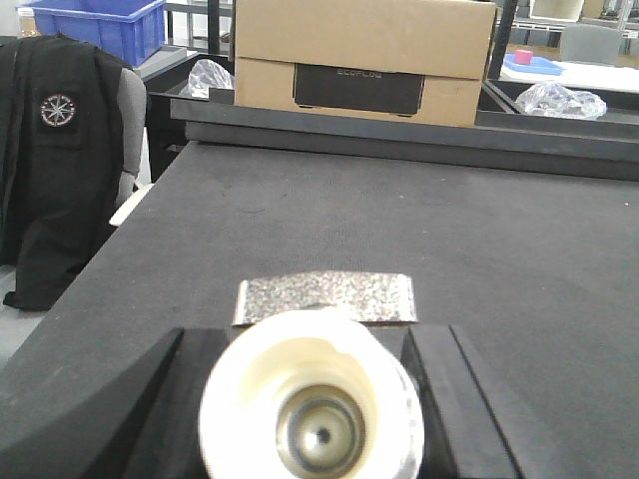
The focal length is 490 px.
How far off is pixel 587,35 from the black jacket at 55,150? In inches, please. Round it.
I get 110 inches.
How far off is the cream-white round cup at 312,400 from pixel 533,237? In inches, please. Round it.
I get 28 inches.
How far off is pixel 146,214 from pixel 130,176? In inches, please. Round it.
I get 18 inches.
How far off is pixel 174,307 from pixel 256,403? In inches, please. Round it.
I get 18 inches.
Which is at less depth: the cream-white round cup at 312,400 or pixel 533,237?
The cream-white round cup at 312,400 is closest.
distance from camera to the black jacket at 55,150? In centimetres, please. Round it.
Roughly 100 centimetres from the viewpoint.
